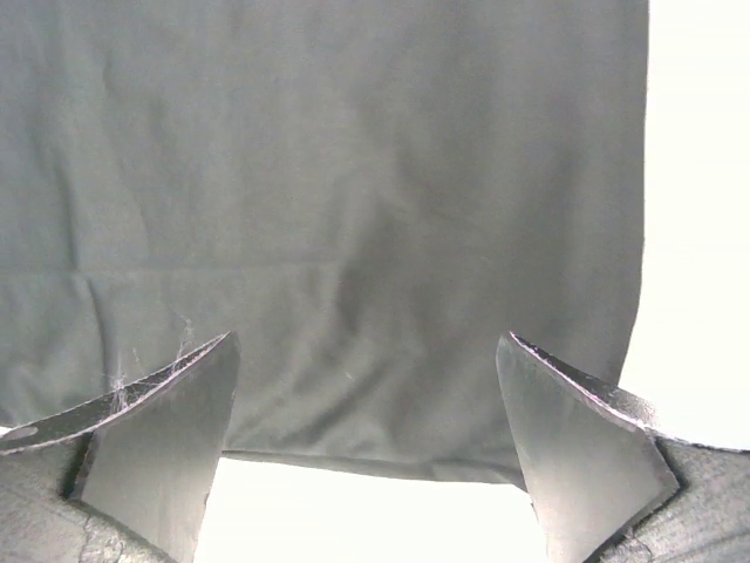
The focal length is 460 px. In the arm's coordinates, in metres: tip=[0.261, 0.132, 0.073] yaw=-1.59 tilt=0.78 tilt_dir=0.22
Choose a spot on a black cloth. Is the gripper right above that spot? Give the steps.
Black cloth: pixel (368, 187)
Where the gripper would land: (399, 312)
Offset right in the picture ≈ -0.014 m
Offset up in the picture ≈ 0.057 m
Picture right, in the arm's axes = (cos(yaw), sin(yaw)) = (cos(-1.59), sin(-1.59)) = (-0.019, -1.000)
Picture up, in the arm's axes = (-sin(yaw), cos(yaw)) = (1.000, -0.019)
Move = offset right × picture right + offset up × picture up = -0.014 × (-0.019, -1.000) + 0.057 × (1.000, -0.019) = (0.057, 0.013) m
Target = tip + move = (0.261, 0.132) + (0.057, 0.013) = (0.318, 0.145) m
Length of the move = √(0.057² + 0.013²) = 0.058 m
Lined up (within 0.02 m)? 0.058 ≥ 0.02, so no
